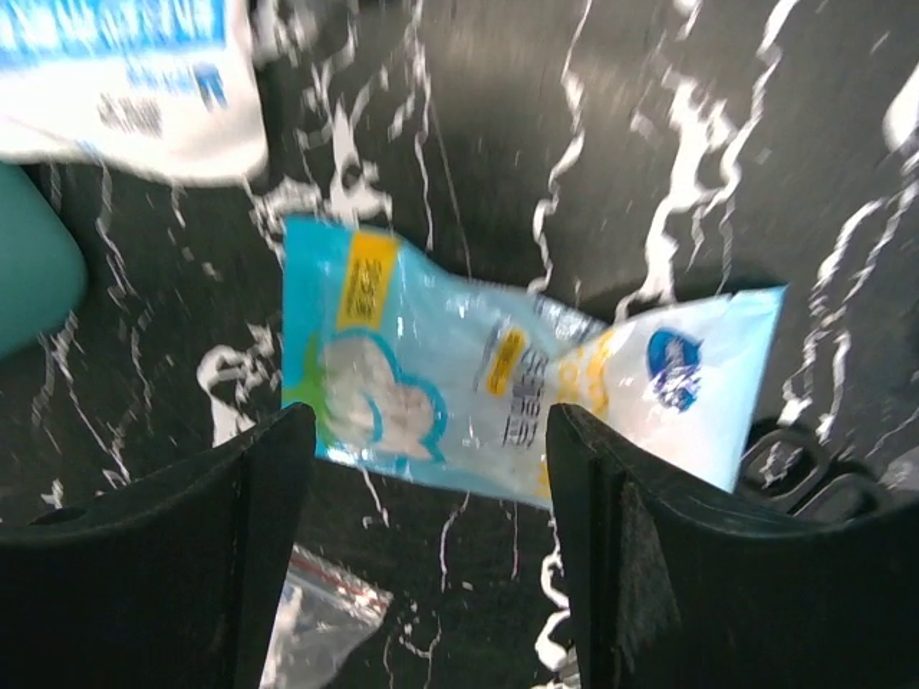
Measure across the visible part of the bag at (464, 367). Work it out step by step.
Real size ≈ 14.4 cm
Endpoints: (285, 341), (751, 411)
Size in the image = √((751 − 285)² + (411 − 341)²) = 471 px
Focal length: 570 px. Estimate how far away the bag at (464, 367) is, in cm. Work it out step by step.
Depth = focal length × real size ÷ size in the image = 570 × 14.4 ÷ 471 = 17.4 cm
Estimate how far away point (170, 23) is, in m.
0.141
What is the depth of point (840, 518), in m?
0.203
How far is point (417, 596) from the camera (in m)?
0.232
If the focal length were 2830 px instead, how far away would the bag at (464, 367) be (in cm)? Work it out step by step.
Depth = focal length × real size ÷ size in the image = 2830 × 14.4 ÷ 471 = 86.5 cm
